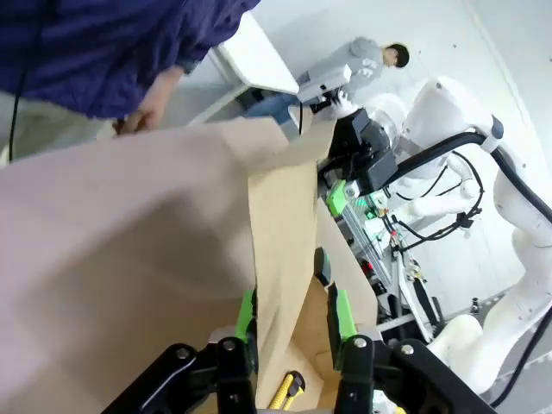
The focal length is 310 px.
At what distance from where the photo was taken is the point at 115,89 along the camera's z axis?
278 mm

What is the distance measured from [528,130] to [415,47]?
144.6 centimetres

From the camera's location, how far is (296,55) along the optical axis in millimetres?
2831

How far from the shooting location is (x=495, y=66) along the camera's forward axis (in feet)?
7.451

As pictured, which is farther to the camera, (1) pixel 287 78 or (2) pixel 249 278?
(1) pixel 287 78

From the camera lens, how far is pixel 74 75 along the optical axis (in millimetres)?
229

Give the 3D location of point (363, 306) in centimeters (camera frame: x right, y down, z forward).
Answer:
(21.5, 23.3, 72.7)

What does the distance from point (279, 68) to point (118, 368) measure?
3.748 feet

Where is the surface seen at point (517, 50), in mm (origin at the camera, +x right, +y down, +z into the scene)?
(2109, -1413, 1874)

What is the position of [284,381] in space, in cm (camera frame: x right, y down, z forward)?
(1.0, 21.4, 35.6)

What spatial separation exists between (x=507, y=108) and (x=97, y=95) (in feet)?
11.052

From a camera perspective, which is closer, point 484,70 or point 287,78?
point 287,78

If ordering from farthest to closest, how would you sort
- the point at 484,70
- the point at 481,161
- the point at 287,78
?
the point at 481,161 → the point at 484,70 → the point at 287,78

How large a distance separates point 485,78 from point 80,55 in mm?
3271

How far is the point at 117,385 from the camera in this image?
20.0 cm

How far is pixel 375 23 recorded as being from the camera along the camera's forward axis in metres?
2.493

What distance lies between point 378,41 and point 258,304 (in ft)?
10.151

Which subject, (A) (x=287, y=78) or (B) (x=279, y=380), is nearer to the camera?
(B) (x=279, y=380)

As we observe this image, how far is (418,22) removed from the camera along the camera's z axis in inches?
93.05

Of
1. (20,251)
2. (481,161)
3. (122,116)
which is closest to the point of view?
(20,251)

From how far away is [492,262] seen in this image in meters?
2.930

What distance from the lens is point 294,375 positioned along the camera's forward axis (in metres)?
0.369

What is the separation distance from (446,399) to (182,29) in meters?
0.322
